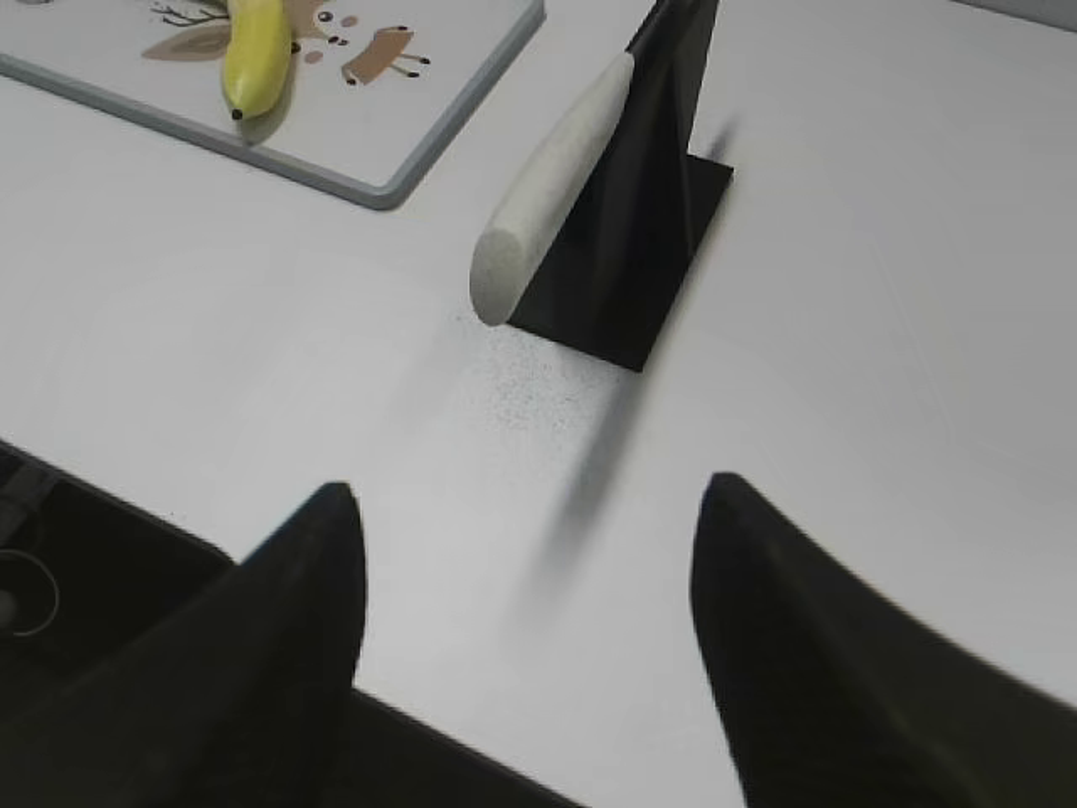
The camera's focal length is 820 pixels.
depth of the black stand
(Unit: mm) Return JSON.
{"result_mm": 428}
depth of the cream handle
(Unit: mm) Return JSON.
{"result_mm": 276}
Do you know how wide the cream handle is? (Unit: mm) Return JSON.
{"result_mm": 22}
